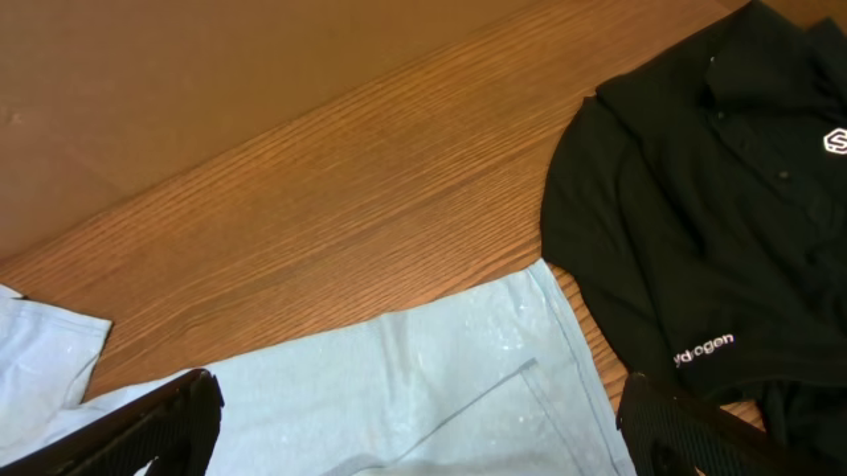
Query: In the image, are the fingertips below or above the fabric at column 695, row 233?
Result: The fingertips appear below the fabric at column 695, row 233 in the image.
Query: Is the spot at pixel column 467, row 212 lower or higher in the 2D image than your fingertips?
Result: The spot at pixel column 467, row 212 is higher in the 2D image.
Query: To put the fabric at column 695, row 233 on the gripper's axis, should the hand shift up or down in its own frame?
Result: The gripper should go down.
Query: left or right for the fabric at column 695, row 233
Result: Should be right.
